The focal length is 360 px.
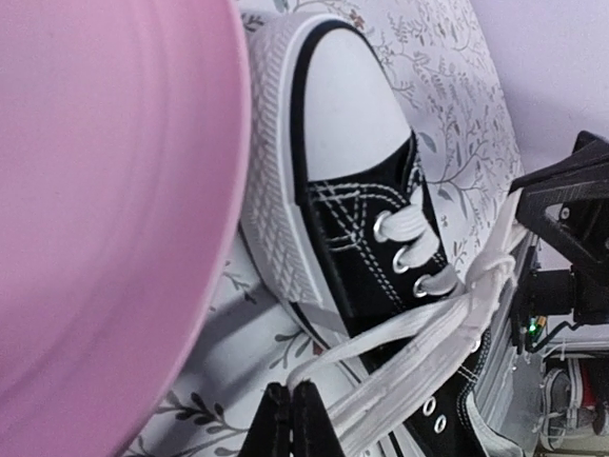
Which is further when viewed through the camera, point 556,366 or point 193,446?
point 556,366

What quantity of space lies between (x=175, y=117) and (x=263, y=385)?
8.9 centimetres

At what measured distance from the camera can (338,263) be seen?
0.100m

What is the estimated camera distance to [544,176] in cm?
13.7

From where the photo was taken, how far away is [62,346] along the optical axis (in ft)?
0.209

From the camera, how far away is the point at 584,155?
14.1cm

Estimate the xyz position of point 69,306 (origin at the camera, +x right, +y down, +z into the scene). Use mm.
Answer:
(-53, 18, 68)

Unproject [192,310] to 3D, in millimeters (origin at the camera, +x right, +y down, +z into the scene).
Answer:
(-22, 16, 67)

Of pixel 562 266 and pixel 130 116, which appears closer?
pixel 130 116

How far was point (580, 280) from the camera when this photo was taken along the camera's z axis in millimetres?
359

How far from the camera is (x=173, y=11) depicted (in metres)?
0.084

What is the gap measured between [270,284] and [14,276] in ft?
0.243

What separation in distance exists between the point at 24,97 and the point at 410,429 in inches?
6.82

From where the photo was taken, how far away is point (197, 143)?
0.269 feet

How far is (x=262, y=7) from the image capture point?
0.130 metres

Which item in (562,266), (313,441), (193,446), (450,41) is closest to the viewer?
(313,441)

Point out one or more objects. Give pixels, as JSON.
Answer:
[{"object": "white laces", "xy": [409, 351]}]

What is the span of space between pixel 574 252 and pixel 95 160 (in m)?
0.195
